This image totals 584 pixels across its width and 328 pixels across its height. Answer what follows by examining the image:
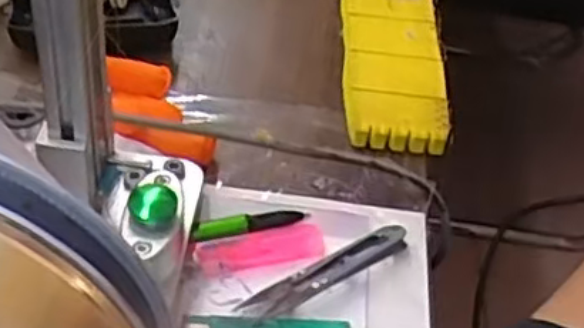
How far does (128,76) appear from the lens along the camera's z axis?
19.93 inches

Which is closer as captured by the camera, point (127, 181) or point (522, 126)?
point (127, 181)

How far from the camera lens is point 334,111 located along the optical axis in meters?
0.537

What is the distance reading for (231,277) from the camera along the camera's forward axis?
425mm

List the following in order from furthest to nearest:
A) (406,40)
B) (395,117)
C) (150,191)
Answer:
(406,40) > (395,117) > (150,191)

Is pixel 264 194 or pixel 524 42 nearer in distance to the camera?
pixel 264 194

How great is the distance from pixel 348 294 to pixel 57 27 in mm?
192

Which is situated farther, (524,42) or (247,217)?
(524,42)

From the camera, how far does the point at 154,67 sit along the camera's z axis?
519 mm

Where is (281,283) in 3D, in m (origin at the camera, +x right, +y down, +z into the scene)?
(-0.006, 0.059, 0.423)

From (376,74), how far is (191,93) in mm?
119

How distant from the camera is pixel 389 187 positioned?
488mm

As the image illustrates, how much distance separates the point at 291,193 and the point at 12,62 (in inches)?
8.20

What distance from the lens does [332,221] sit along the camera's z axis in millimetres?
454

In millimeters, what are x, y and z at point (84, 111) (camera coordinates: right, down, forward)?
(-97, -24, 389)

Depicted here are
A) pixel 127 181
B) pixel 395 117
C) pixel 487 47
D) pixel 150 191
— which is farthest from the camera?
pixel 487 47

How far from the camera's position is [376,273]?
438 mm

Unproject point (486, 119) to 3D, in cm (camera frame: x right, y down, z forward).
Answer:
(36.7, -8.5, 165.9)

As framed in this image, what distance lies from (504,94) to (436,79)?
1.127m

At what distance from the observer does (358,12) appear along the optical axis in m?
0.600

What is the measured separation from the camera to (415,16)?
603mm

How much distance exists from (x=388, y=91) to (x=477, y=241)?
31.12 inches

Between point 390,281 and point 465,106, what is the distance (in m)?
1.240
